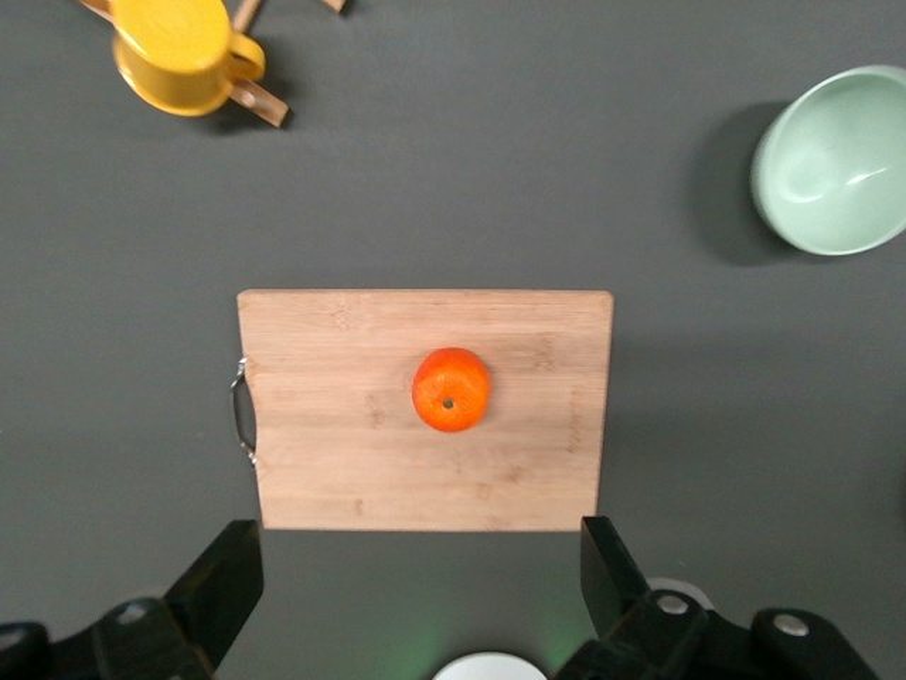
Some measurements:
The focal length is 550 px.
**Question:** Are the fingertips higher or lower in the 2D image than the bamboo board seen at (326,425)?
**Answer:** Lower.

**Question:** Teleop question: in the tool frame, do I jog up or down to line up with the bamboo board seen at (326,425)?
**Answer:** Down.

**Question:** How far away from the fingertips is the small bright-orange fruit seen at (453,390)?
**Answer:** About 28.3 cm.

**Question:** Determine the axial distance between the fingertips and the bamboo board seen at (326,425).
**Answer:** About 35.0 cm.

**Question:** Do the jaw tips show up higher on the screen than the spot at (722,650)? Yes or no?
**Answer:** Yes.

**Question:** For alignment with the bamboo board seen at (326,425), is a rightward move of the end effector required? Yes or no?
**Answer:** No.

